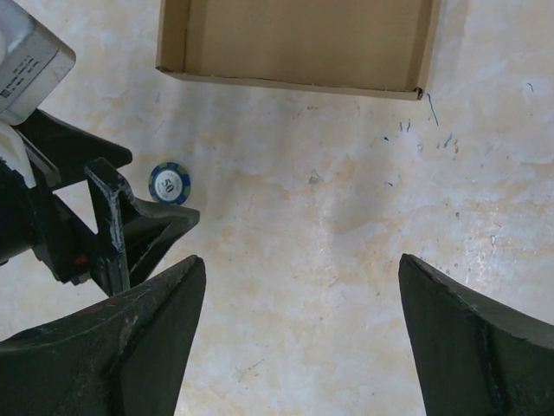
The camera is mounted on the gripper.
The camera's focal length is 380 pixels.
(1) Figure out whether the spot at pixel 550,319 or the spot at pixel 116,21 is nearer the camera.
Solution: The spot at pixel 550,319
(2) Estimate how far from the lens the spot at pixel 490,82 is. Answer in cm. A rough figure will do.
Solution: 25 cm
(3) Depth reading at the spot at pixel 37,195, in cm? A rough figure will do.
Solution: 19 cm
